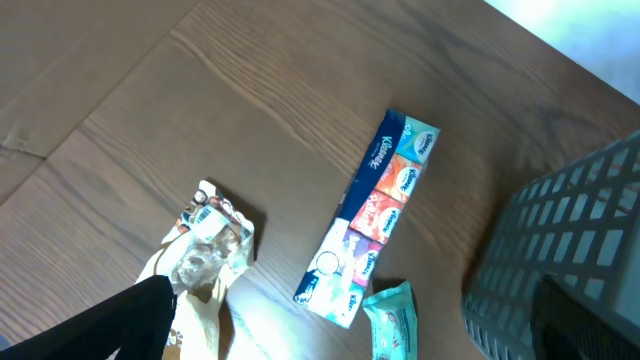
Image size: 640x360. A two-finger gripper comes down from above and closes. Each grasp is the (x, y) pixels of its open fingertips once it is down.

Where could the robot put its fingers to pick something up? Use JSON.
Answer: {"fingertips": [[335, 197], [398, 228]]}

